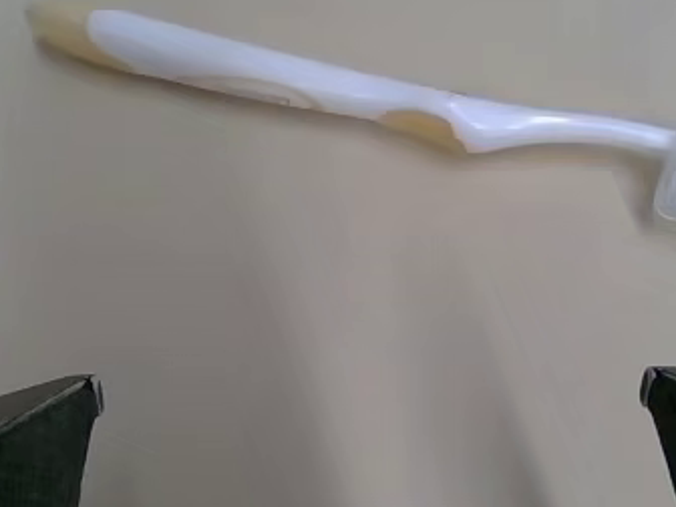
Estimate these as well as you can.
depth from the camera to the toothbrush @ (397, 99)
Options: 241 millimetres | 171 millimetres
171 millimetres
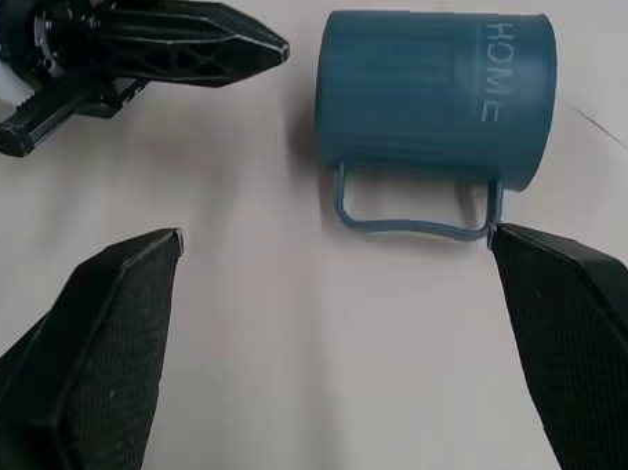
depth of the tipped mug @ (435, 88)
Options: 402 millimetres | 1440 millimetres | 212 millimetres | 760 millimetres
212 millimetres
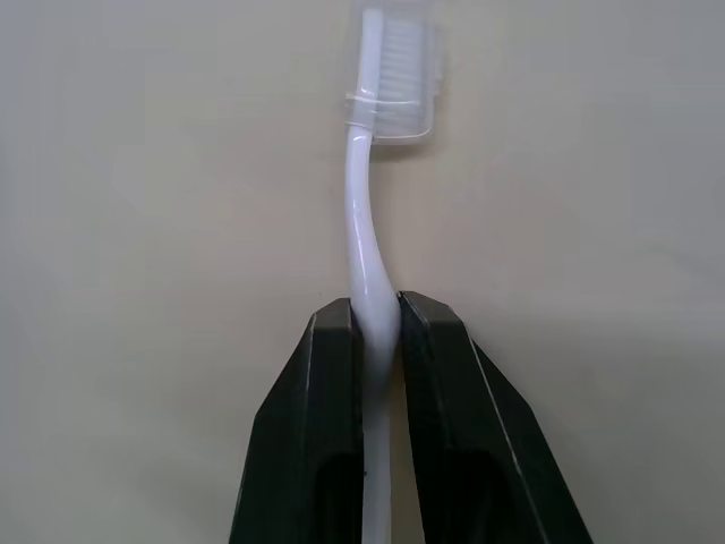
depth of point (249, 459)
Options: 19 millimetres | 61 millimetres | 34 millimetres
61 millimetres
